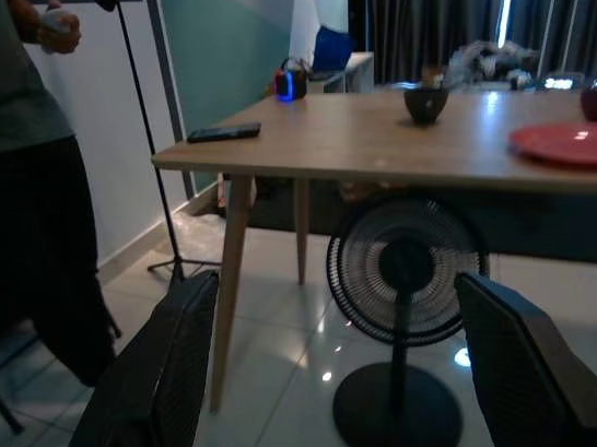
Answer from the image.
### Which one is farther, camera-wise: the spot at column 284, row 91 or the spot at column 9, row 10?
spot at column 284, row 91

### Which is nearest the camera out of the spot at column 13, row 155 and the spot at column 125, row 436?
spot at column 125, row 436

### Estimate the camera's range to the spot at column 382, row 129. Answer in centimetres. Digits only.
90.8

